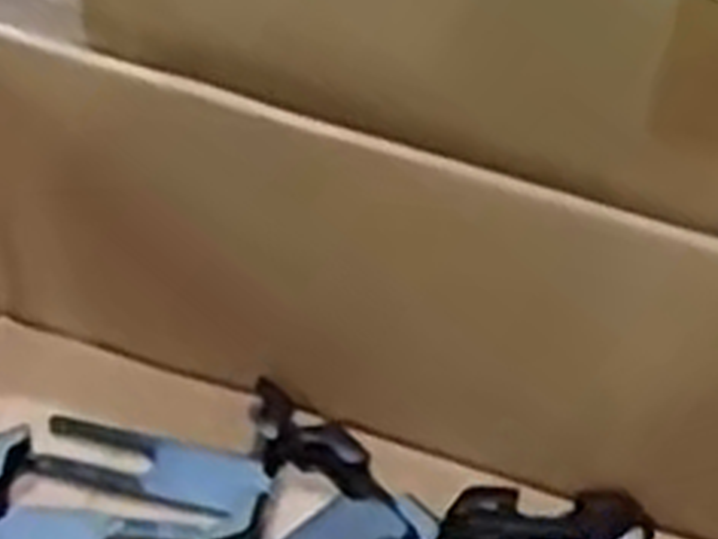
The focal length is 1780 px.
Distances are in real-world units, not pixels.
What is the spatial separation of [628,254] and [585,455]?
0.371 feet

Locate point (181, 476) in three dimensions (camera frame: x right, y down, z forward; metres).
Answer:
(-0.086, 0.099, 0.848)

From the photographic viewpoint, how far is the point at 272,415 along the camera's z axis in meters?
0.857

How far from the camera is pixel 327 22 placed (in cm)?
73.5

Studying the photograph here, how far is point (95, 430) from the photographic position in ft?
2.797

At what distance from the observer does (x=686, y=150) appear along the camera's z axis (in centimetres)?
65.3

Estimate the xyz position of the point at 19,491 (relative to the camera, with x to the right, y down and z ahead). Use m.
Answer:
(-0.158, 0.103, 0.819)

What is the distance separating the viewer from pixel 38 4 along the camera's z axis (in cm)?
112.7

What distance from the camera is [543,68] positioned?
0.685m

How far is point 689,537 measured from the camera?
2.747 feet

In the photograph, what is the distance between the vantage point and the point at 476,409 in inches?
34.46

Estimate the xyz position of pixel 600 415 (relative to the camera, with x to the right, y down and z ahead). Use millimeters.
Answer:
(116, 70, 859)

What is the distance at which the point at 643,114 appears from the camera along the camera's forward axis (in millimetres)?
650
